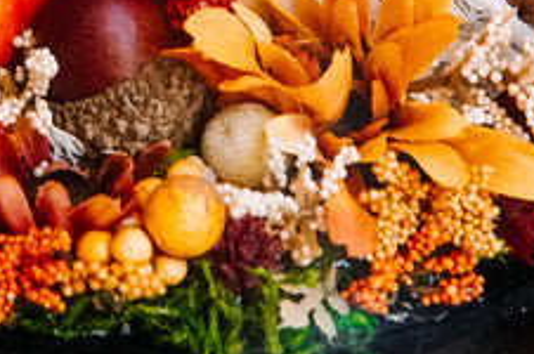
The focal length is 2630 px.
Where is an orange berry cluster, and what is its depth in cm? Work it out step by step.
Pixel: (426, 239)
Opposite edges: (381, 315), (478, 173)
Apparent size = √((478 − 381)² + (315 − 173)²) = 172 px
Physical size ≈ 2.8 cm
Distance from the camera = focal length × physical size ÷ apparent size = 2630 × 2.8 ÷ 172 = 42.8 cm
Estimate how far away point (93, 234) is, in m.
0.42
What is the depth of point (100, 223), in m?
0.43
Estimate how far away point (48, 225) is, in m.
0.43
